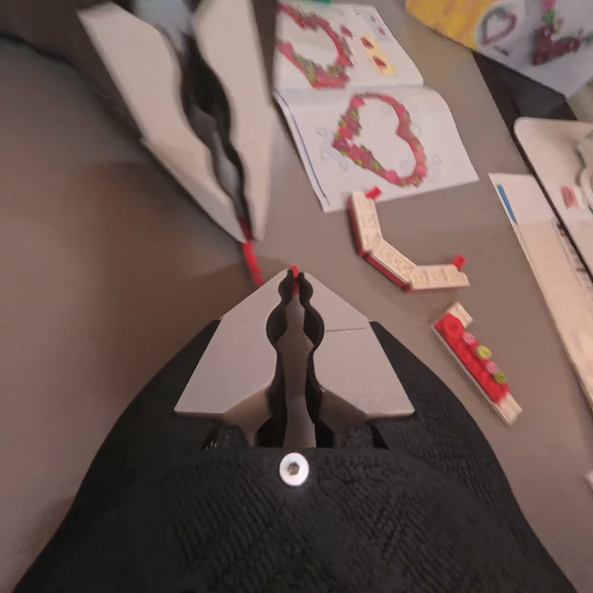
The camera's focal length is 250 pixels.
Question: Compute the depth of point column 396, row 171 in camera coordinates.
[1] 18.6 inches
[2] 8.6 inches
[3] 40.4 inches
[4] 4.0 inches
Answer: 2

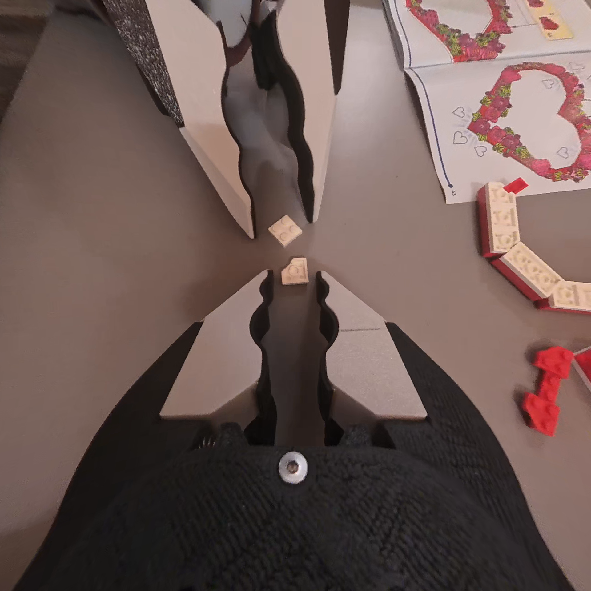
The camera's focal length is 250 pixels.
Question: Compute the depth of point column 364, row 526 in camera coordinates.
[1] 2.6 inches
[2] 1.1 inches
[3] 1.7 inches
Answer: 3

